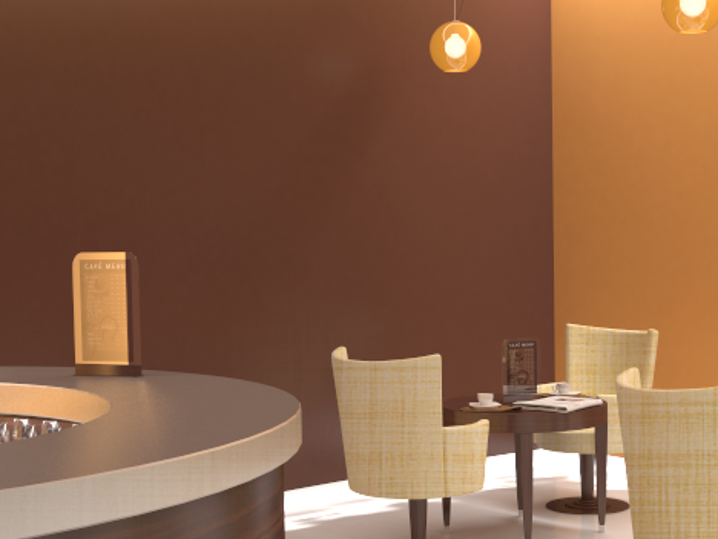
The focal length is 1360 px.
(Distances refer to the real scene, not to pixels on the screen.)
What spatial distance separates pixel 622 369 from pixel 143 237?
2833 millimetres

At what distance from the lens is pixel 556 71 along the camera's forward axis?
908 centimetres

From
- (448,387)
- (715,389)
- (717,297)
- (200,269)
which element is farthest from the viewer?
(448,387)

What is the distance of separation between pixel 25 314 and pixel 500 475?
11.4 feet

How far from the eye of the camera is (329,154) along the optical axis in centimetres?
802

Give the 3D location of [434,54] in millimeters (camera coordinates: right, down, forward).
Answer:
(438, -1230, 7830)

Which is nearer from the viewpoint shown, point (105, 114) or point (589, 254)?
point (105, 114)

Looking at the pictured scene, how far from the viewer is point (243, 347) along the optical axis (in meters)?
7.61

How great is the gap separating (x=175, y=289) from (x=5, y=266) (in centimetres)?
107

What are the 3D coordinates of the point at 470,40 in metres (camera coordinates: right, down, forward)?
(0.64, -1.30, 7.77)

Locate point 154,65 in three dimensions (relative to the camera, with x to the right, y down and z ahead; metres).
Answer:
(-1.05, -1.05, 7.17)

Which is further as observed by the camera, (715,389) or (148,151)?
(148,151)

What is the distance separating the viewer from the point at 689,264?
8.15m

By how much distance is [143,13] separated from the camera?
23.3 ft

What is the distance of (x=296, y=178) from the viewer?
310 inches

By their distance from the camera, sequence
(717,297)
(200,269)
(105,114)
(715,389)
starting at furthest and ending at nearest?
(717,297)
(200,269)
(105,114)
(715,389)

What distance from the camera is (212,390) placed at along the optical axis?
411cm

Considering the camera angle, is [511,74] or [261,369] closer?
[261,369]

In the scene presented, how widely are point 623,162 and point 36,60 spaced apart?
379 cm

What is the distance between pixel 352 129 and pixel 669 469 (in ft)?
12.6

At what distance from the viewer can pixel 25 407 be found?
4415 mm

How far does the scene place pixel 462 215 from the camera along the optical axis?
28.5ft

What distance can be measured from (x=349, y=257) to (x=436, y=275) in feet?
2.31
